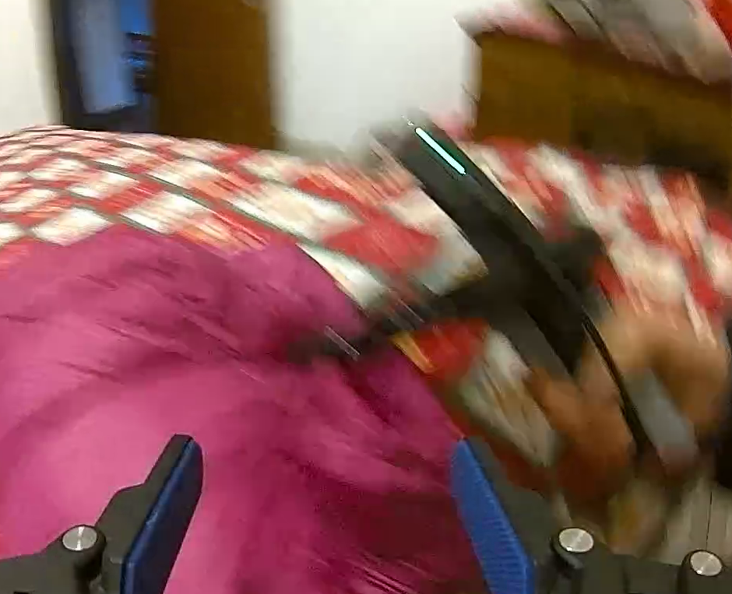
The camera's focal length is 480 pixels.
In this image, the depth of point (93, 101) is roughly 330.4 centimeters.
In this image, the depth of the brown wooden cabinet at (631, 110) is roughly 103.9 centimeters.
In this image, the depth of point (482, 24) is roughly 111.5 centimeters.
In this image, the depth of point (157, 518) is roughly 8.4 centimeters.
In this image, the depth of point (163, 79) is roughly 242.0 centimeters.
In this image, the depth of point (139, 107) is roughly 345.7 centimeters.
